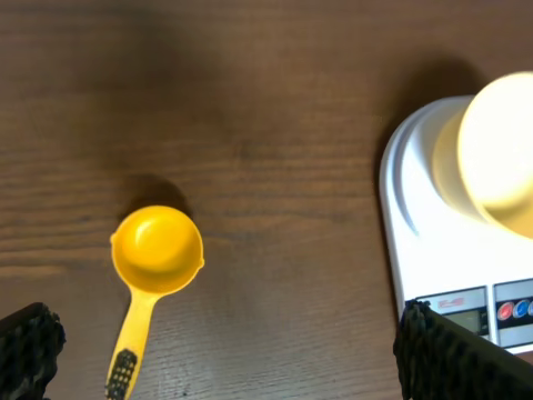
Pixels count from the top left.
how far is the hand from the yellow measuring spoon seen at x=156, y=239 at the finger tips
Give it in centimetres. 20.3 centimetres
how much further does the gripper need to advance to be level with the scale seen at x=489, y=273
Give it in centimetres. 17.1 centimetres
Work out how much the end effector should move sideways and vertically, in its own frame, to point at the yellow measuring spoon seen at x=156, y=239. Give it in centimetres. Left 6.0 centimetres / down 8.3 centimetres
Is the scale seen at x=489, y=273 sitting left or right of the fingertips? Right
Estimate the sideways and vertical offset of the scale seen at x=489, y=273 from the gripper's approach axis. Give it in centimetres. Right 21.6 centimetres / down 11.4 centimetres
